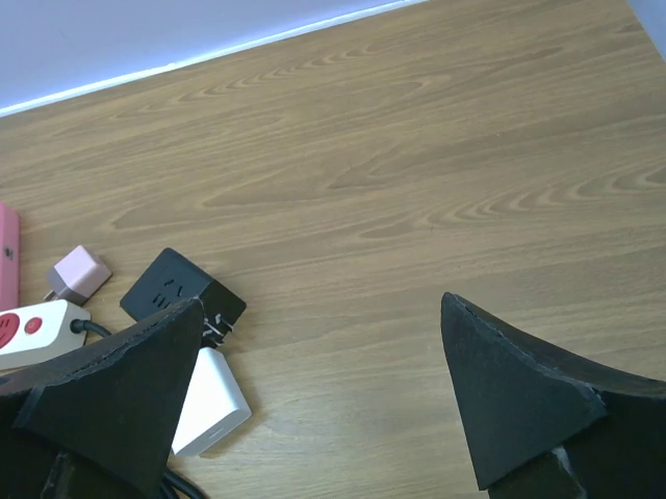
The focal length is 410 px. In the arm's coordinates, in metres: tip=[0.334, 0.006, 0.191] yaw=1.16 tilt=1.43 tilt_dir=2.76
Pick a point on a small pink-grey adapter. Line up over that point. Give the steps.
Small pink-grey adapter: pixel (79, 274)
Where the gripper would land: (390, 400)
Error right in the picture ≈ -0.275 m
Error up in the picture ≈ 0.122 m
Picture right, in the arm's axes = (cos(yaw), sin(yaw)) = (cos(1.16), sin(1.16)) = (0.399, 0.917)
Picture up, in the arm's axes = (-sin(yaw), cos(yaw)) = (-0.917, 0.399)
Move = error right * picture right + error up * picture up = -0.275 * (0.399, 0.917) + 0.122 * (-0.917, 0.399) = (-0.222, -0.203) m
Goal = tip + move = (0.334, 0.006) + (-0.222, -0.203) = (0.112, -0.197) m
Length of the move = sqrt((-0.222)^2 + (-0.203)^2) = 0.301 m
Lined up already (within 0.02 m)? 0.301 >= 0.02, so no
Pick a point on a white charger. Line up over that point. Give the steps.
White charger: pixel (215, 408)
Where the gripper would land: (390, 400)
Error right in the picture ≈ -0.117 m
Error up in the picture ≈ -0.003 m
Picture right, in the arm's axes = (cos(yaw), sin(yaw)) = (cos(1.16), sin(1.16)) = (0.399, 0.917)
Picture up, in the arm's axes = (-sin(yaw), cos(yaw)) = (-0.917, 0.399)
Move = error right * picture right + error up * picture up = -0.117 * (0.399, 0.917) + (-0.003) * (-0.917, 0.399) = (-0.044, -0.108) m
Goal = tip + move = (0.334, 0.006) + (-0.044, -0.108) = (0.290, -0.102) m
Length of the move = sqrt((-0.044)^2 + (-0.108)^2) = 0.117 m
Lined up already (within 0.02 m)? 0.117 >= 0.02, so no
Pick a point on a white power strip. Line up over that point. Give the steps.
White power strip: pixel (35, 333)
Where the gripper would land: (390, 400)
Error right in the picture ≈ -0.299 m
Error up in the picture ≈ 0.067 m
Picture right, in the arm's axes = (cos(yaw), sin(yaw)) = (cos(1.16), sin(1.16)) = (0.399, 0.917)
Picture up, in the arm's axes = (-sin(yaw), cos(yaw)) = (-0.917, 0.399)
Move = error right * picture right + error up * picture up = -0.299 * (0.399, 0.917) + 0.067 * (-0.917, 0.399) = (-0.181, -0.247) m
Goal = tip + move = (0.334, 0.006) + (-0.181, -0.247) = (0.153, -0.241) m
Length of the move = sqrt((-0.181)^2 + (-0.247)^2) = 0.306 m
Lined up already (within 0.02 m)? 0.306 >= 0.02, so no
